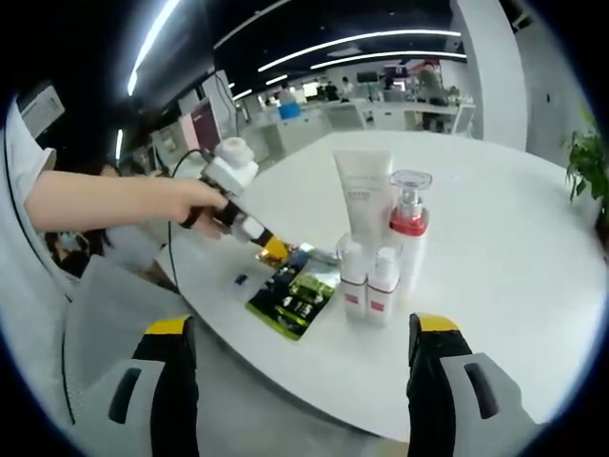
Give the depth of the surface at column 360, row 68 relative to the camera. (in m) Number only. 3.308
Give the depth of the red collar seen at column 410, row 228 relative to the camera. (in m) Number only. 0.167
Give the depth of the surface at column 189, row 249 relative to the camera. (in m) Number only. 0.485
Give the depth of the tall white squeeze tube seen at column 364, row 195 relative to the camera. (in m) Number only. 0.198
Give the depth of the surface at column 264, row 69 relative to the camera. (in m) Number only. 3.569
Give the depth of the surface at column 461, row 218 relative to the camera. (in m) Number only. 0.317
